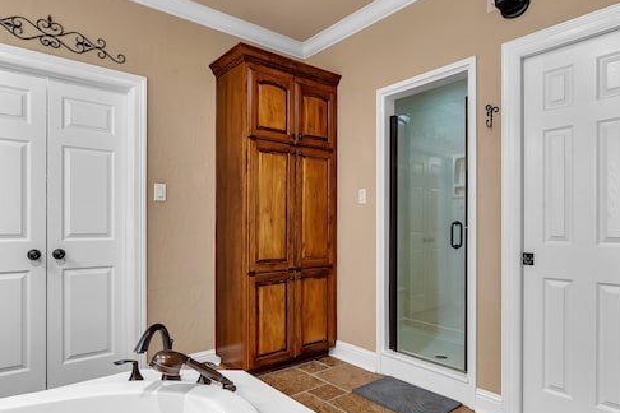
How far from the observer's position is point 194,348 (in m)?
3.17

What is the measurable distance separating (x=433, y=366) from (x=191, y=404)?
6.07 ft

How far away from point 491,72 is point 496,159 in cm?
53

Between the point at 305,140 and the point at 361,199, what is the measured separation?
649mm

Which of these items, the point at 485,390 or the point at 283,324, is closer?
the point at 485,390

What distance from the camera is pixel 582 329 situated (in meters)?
2.01

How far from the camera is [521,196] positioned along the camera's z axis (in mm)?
2256

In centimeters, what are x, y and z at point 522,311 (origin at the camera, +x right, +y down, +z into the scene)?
(120, 59, 223)

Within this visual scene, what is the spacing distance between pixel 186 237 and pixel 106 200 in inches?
23.8

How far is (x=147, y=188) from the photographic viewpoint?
302 cm

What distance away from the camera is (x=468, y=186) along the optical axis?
8.27ft

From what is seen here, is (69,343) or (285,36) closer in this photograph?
(69,343)

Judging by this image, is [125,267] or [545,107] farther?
[125,267]

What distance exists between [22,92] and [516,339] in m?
3.28

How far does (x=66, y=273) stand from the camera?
2.75 m

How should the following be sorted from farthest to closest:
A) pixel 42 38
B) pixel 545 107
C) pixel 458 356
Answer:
pixel 458 356 → pixel 42 38 → pixel 545 107

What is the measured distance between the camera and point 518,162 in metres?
2.25

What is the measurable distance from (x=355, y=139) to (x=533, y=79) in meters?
1.42

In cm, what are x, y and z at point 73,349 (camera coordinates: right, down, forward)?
(-155, 94, 274)

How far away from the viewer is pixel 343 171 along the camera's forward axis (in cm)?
345

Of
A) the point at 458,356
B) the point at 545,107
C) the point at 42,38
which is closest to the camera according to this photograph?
the point at 545,107

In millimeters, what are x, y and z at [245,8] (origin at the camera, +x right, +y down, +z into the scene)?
(-487, -1519, 3261)

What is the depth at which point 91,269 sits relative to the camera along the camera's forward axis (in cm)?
285
